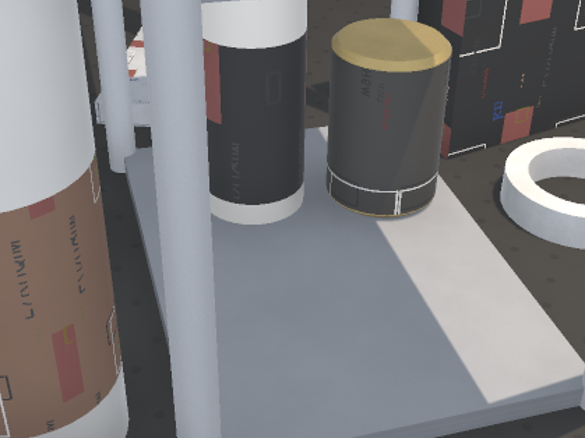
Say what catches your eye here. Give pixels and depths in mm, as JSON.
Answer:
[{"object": "bottle", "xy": [256, 106], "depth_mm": 538}]

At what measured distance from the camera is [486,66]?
652 millimetres

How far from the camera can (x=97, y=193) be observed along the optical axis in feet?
1.244

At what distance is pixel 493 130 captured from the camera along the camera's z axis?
0.690m

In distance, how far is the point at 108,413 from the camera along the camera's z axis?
42.8 cm

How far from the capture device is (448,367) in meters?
0.478

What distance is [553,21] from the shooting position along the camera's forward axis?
66.3cm

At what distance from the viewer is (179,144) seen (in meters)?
0.315

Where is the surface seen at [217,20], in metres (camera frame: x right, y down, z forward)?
(-0.042, -0.111, 0.514)

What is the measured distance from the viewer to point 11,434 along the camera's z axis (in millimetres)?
398

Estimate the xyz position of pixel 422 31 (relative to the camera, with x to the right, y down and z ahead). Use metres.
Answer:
(0.081, -0.117, 0.569)

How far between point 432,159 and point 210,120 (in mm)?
142
